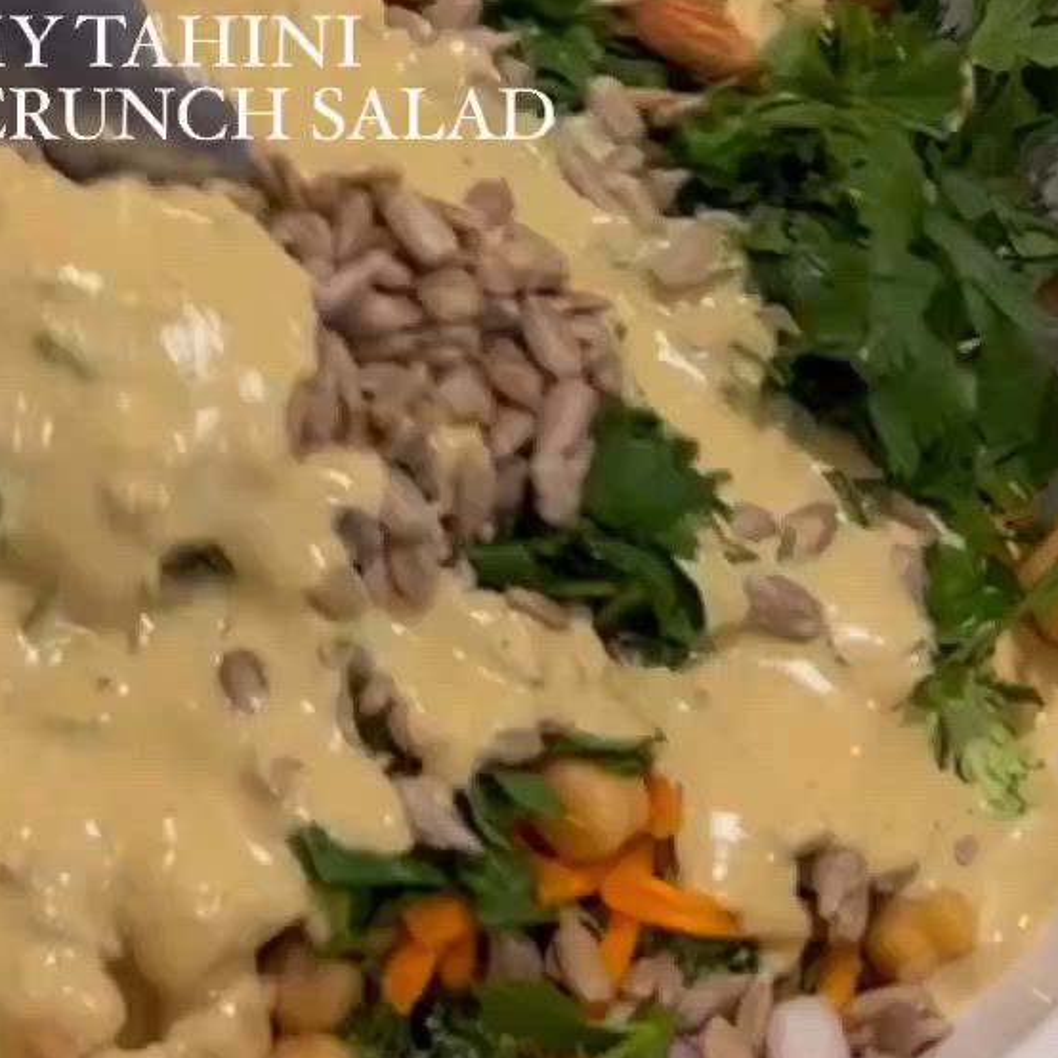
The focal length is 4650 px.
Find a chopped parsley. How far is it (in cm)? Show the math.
Pixel: (621, 543)
Endpoints: (604, 644), (657, 417)
Size in the image = sqrt((657 - 604)^2 + (644 - 417)^2) = 233 px
Physical size: about 2.4 cm
Distance from the camera = focal length * physical size / size in the image = 4650 * 2.4 / 233 = 47.9 cm
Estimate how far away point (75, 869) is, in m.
0.46
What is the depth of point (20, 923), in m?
0.46
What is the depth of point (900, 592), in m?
0.49
